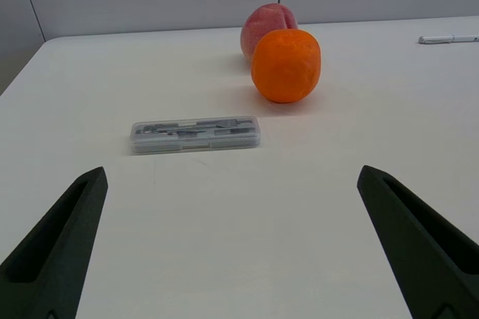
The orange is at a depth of 343 millimeters.
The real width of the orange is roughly 73 millimeters.
